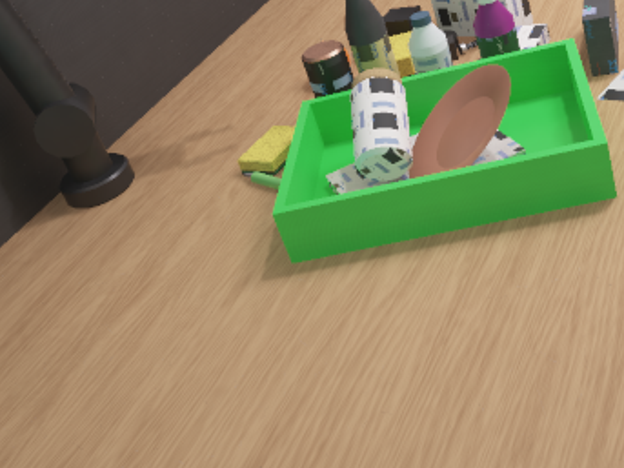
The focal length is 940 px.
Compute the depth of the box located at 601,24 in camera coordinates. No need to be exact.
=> 127 cm from the camera.
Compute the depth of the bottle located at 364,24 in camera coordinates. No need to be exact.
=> 135 cm from the camera.
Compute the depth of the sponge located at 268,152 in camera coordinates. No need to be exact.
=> 139 cm from the camera.
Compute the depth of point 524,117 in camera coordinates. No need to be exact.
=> 128 cm from the camera.
